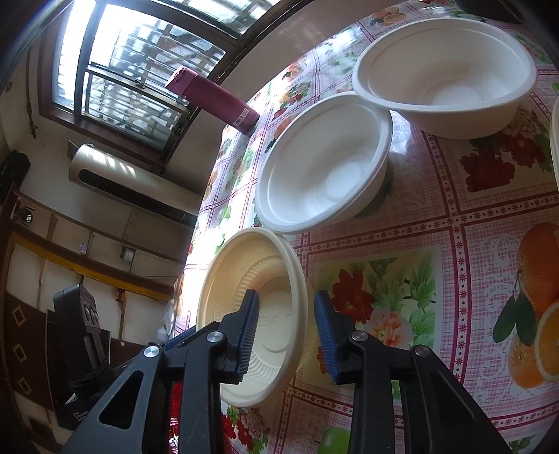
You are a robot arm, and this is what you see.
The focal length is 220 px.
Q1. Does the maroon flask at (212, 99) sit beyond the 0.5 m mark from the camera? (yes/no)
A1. no

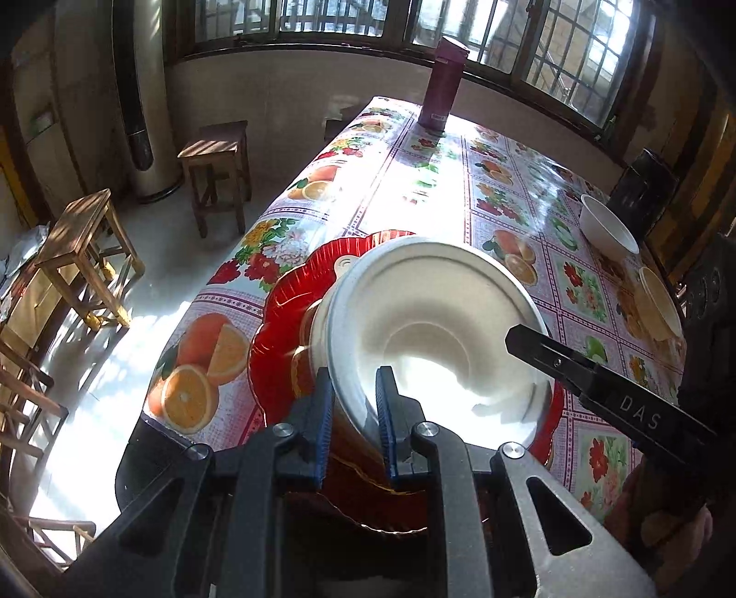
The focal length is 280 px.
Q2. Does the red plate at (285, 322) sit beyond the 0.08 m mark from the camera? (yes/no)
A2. yes

